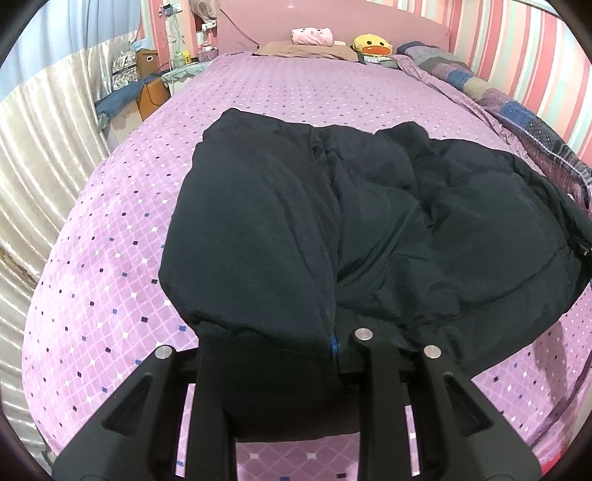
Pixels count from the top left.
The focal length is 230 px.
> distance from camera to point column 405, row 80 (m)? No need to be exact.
roughly 0.90m
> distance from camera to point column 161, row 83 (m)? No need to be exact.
roughly 1.23m
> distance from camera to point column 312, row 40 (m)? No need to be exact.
roughly 1.13m
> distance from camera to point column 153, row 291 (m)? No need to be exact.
roughly 0.22m
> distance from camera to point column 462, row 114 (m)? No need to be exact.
roughly 0.67m
